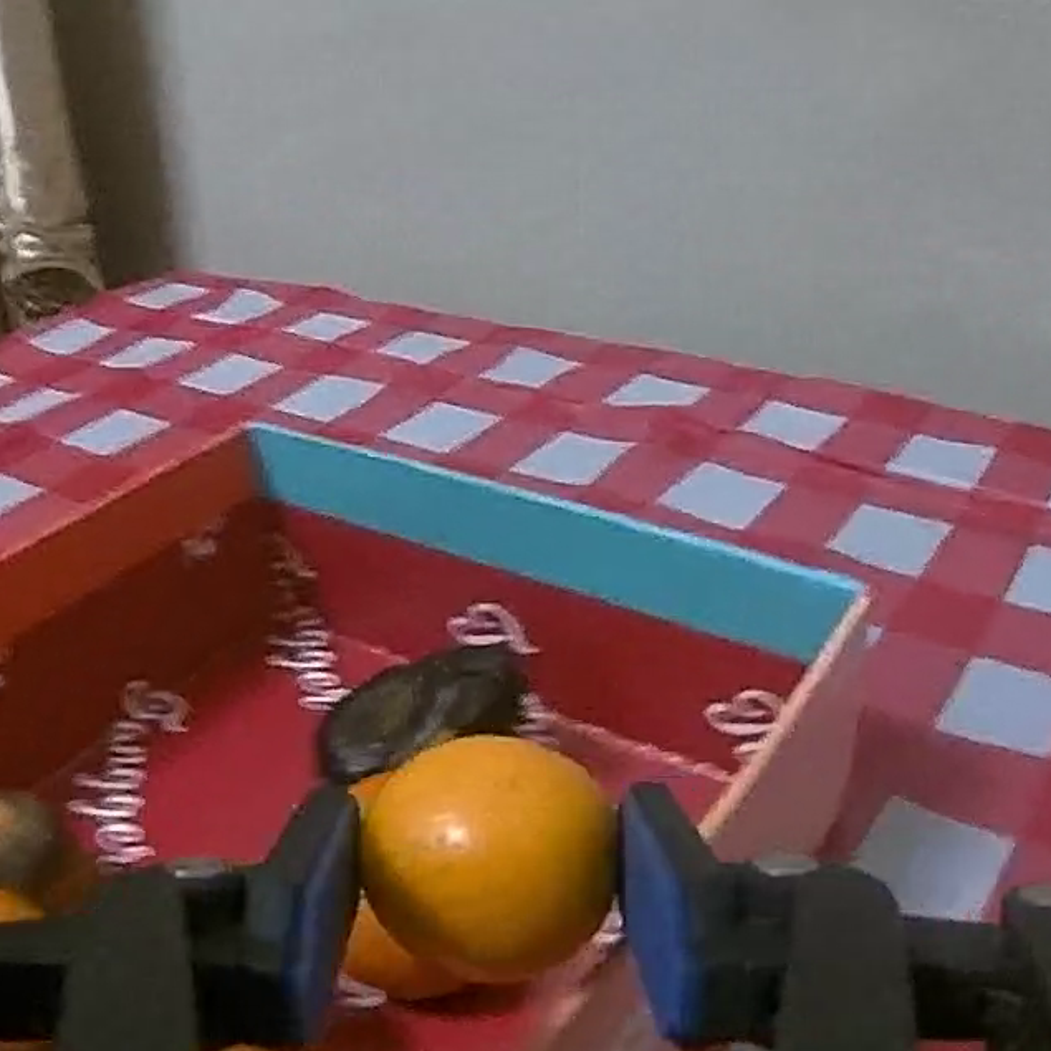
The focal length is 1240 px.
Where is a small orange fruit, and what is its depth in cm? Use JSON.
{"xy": [487, 846], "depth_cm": 12.0}
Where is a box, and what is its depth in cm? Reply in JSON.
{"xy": [148, 667], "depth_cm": 30.0}
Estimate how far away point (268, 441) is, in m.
0.312
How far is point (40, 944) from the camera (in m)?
0.087
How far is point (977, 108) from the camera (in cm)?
42.1
